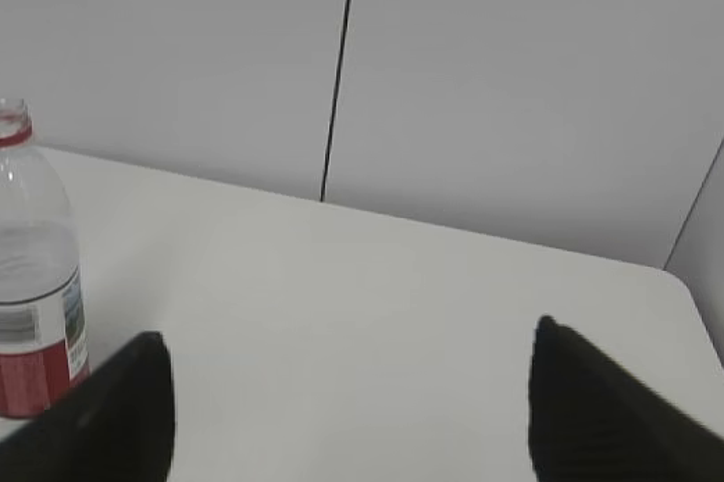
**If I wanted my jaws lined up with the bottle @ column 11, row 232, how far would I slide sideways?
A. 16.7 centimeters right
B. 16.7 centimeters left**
B

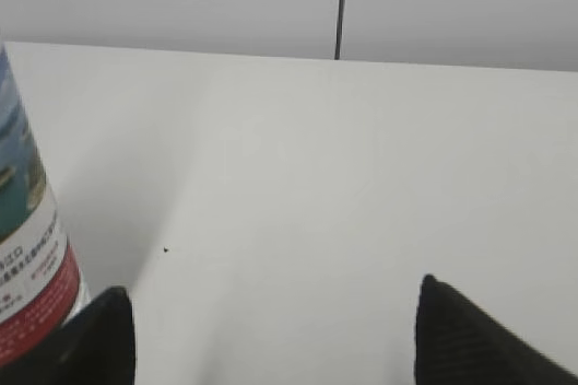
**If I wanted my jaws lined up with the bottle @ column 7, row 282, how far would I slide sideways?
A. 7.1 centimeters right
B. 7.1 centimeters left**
B

